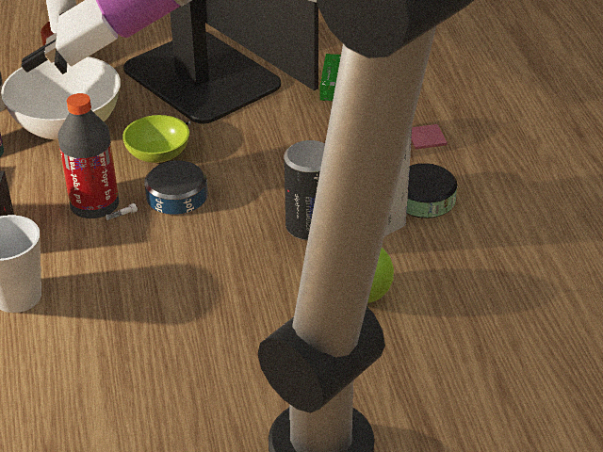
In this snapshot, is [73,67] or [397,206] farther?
[73,67]

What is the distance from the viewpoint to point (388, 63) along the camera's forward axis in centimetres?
86.0

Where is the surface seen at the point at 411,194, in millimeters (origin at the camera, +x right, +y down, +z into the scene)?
(147, -42, 1567)

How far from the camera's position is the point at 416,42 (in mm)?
852

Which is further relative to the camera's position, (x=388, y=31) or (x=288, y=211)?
(x=288, y=211)

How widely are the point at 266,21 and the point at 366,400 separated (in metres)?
0.58

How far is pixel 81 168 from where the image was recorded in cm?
153.2

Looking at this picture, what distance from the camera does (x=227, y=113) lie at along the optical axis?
5.804 feet

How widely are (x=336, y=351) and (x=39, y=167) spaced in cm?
72.5

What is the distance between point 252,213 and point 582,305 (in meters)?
0.46

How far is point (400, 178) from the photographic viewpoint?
1.51 m

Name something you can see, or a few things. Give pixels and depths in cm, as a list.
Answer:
- tile (427, 137): 171.8 cm

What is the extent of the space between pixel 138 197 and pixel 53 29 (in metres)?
0.42

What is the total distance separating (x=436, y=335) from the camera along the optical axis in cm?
141.4

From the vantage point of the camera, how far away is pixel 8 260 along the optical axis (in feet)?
4.53

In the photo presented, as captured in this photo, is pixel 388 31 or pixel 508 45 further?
pixel 508 45

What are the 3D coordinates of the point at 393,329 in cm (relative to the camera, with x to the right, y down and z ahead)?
(11.2, 12.5, 142.3)

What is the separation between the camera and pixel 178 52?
1.81m
